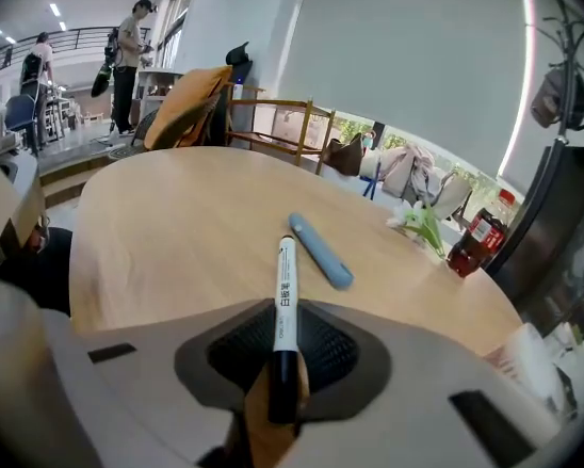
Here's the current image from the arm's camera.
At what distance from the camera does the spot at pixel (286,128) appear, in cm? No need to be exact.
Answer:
Measured from the camera, the spot at pixel (286,128) is 108 cm away.
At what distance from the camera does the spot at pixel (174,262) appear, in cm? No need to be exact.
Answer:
Measured from the camera, the spot at pixel (174,262) is 12 cm away.
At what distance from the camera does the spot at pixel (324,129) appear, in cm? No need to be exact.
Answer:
Measured from the camera, the spot at pixel (324,129) is 103 cm away.
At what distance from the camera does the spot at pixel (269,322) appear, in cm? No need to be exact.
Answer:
Measured from the camera, the spot at pixel (269,322) is 10 cm away.
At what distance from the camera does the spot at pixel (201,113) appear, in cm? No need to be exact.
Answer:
Measured from the camera, the spot at pixel (201,113) is 48 cm away.
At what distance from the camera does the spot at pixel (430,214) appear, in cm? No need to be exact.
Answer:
Measured from the camera, the spot at pixel (430,214) is 24 cm away.
